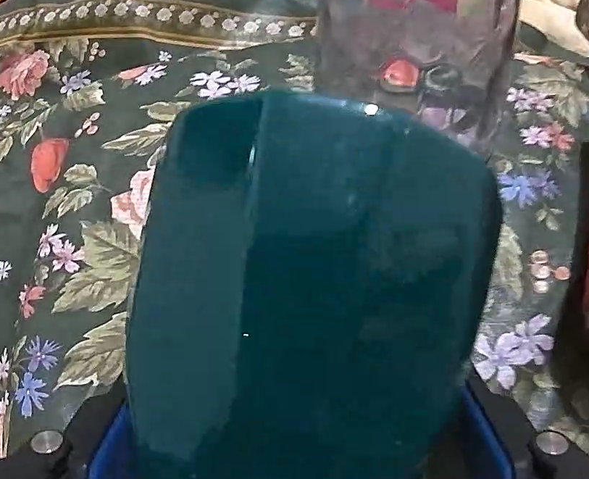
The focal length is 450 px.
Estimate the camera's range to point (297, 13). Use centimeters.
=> 33.5 cm.
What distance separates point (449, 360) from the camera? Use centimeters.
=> 6.5 cm.
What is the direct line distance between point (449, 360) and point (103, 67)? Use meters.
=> 0.336 m.
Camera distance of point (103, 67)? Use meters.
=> 0.308 m.
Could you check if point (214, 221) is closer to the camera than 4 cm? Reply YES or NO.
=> NO.
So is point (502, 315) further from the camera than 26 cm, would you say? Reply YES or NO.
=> NO.
